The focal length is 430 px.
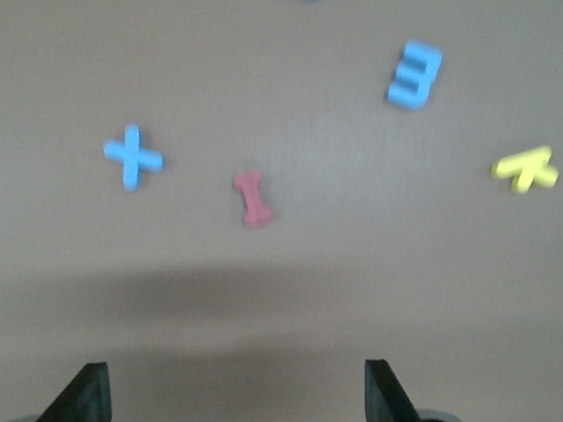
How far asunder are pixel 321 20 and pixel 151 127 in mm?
128

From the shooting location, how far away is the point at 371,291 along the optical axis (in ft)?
0.895

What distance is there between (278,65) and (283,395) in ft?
0.689

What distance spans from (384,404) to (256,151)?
0.595 ft

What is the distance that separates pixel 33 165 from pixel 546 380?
35.2cm

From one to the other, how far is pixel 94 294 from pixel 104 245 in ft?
0.104

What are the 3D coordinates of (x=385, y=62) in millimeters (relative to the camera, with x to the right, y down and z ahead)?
(66, -95, 278)

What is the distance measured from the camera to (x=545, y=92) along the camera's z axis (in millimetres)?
279

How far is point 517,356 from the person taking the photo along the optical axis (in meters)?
0.274

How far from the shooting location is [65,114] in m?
0.272

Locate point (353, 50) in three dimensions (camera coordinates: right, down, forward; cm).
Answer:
(4.6, -10.2, 27.8)

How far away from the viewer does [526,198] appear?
10.88 inches

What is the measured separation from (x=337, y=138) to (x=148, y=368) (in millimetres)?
188

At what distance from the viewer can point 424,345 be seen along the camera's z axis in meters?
0.274

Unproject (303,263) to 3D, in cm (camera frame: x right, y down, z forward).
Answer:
(1.4, 3.3, 27.2)

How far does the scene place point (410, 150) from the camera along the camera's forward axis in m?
0.275

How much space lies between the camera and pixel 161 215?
0.271 m

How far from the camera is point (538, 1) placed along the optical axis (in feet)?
0.919
